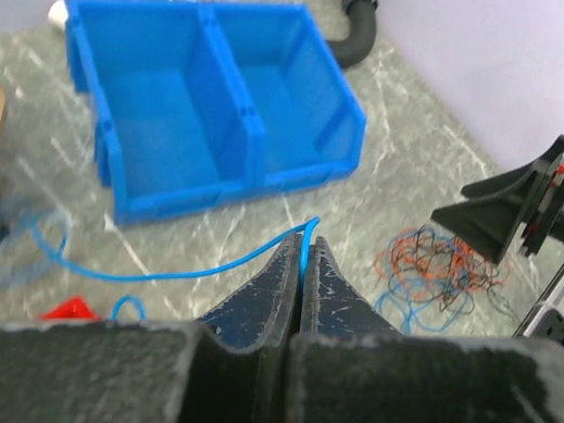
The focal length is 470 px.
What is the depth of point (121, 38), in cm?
56.1
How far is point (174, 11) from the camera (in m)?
0.560
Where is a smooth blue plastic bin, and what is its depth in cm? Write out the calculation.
Location: (228, 115)
Endpoints: (198, 2), (240, 199)
Apparent size = sqrt((240 - 198)^2 + (199 - 2)^2) = 201 px
True size: about 24.7 cm
Distance = focal length * true size / apparent size = 470 * 24.7 / 201 = 57.8 cm
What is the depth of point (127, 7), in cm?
52.8
